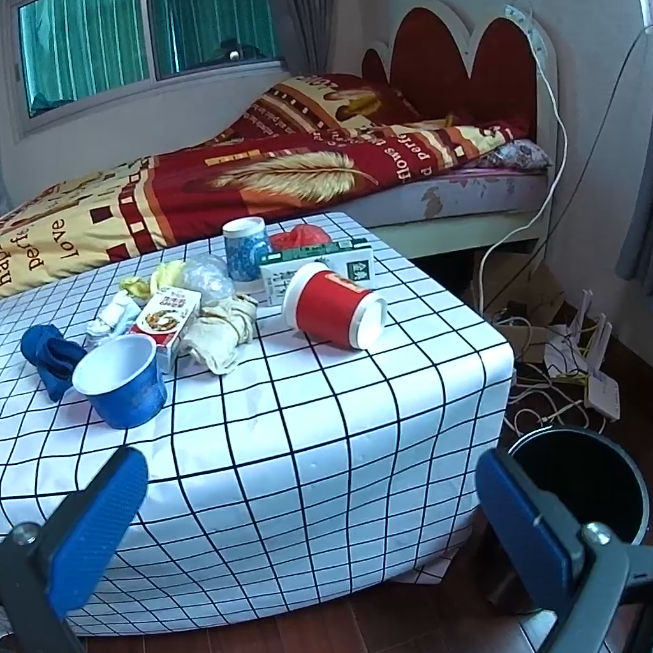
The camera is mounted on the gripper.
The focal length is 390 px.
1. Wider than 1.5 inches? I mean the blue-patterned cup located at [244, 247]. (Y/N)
Y
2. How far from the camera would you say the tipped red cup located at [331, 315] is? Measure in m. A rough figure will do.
The estimated depth of the tipped red cup located at [331, 315] from the camera is 0.35 meters.
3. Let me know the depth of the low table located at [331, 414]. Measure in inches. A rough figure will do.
The distance between the lens and the low table located at [331, 414] is 12 inches.
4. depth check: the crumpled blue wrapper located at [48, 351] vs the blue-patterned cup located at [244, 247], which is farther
Ranking the crumpled blue wrapper located at [48, 351] and the blue-patterned cup located at [244, 247] by depth, the farther comes out as the blue-patterned cup.
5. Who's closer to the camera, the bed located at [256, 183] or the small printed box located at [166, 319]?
Out of the bed located at [256, 183] and the small printed box located at [166, 319], closest to the camera is the small printed box.
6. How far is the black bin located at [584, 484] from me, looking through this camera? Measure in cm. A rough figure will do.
From the viewpoint of this photo, the black bin located at [584, 484] is 48 centimeters away.
